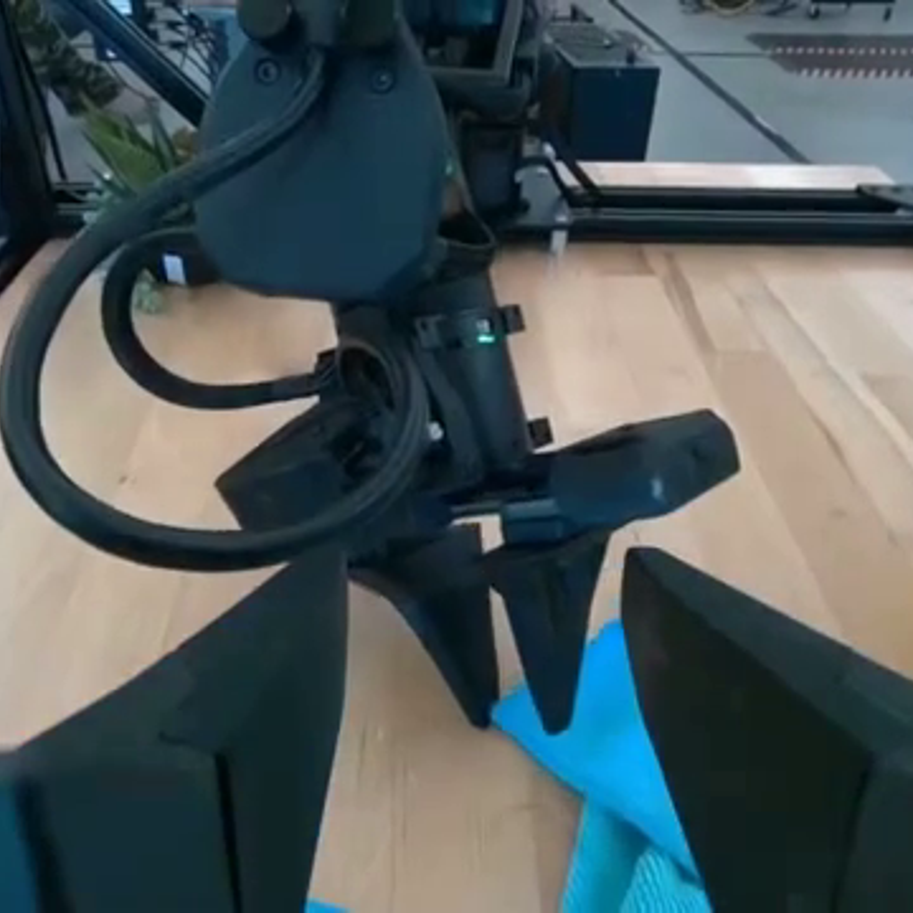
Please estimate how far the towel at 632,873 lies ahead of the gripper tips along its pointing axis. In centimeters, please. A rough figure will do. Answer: 10 cm
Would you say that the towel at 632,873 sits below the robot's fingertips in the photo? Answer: yes
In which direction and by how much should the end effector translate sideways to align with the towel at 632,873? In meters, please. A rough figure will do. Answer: 0.06 m right
